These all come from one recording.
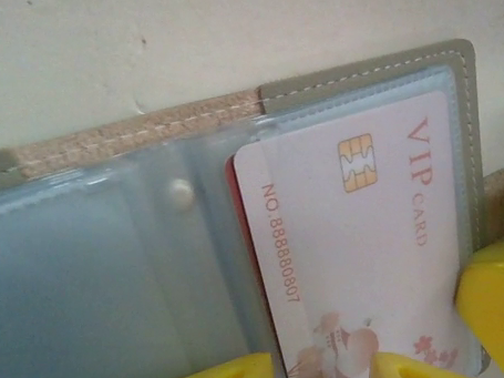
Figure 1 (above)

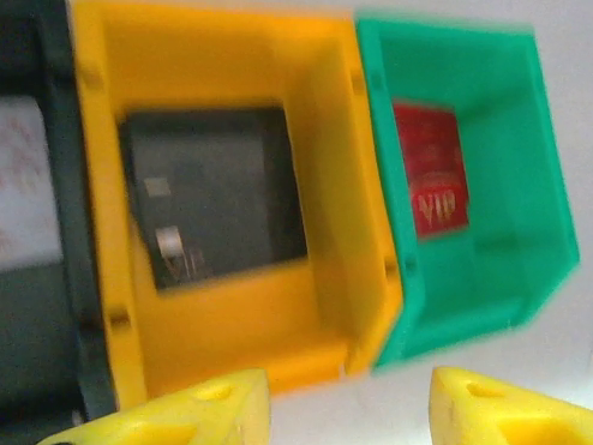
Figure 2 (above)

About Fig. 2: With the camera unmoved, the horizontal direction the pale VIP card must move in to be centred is right.
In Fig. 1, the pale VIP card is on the right.
